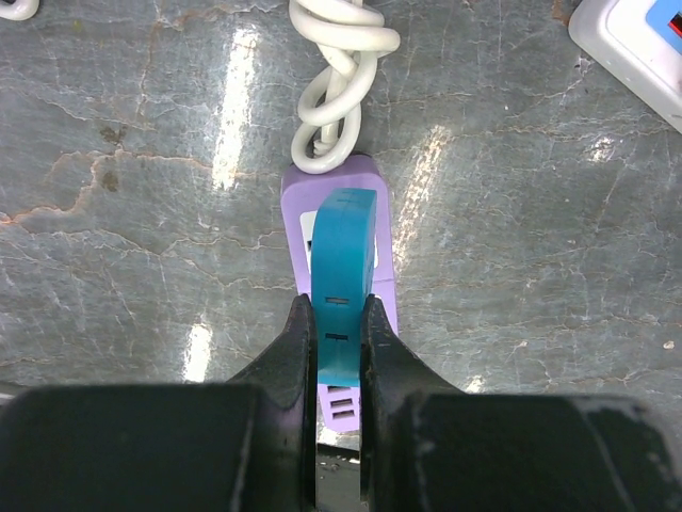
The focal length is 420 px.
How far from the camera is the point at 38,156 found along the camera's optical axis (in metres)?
0.210

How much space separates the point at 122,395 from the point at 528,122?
219 millimetres

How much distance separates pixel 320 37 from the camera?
15.0cm

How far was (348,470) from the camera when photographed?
1.044ft

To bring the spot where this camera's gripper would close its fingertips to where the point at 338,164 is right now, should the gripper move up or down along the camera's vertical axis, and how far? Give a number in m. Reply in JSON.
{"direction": "up", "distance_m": 0.063}

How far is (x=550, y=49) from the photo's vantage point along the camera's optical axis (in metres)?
0.193

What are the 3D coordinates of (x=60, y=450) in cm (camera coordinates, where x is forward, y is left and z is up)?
(3.1, 2.2, -1.5)

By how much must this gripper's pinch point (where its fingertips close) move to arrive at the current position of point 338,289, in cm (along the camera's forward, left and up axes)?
(-1.9, 0.1, 0.9)

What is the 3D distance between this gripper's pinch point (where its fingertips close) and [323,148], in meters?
0.078

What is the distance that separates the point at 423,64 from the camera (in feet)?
0.639

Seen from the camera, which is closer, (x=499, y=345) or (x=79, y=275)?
(x=79, y=275)

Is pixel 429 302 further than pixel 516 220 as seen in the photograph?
Yes

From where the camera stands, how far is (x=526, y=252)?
0.239 m

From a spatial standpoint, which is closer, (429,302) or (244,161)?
(244,161)

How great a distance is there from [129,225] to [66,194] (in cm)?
3.4

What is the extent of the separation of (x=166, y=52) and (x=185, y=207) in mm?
75

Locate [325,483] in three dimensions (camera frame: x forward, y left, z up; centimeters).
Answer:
(32.4, 1.7, -17.6)

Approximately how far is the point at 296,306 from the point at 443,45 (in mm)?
140

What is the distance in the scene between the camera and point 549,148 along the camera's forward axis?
0.700 feet

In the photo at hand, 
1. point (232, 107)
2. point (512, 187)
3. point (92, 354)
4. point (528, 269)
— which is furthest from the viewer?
point (92, 354)

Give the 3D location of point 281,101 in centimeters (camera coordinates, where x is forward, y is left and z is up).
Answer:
(20.1, 3.1, 7.5)

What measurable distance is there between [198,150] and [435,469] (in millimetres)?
206

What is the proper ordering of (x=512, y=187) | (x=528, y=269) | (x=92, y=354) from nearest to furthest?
1. (x=512, y=187)
2. (x=528, y=269)
3. (x=92, y=354)

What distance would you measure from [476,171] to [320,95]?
89 millimetres

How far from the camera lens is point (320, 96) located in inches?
7.68

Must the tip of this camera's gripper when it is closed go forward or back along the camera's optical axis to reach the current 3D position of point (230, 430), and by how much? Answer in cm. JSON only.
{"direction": "back", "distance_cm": 11.0}

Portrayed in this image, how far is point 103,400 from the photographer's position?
34mm
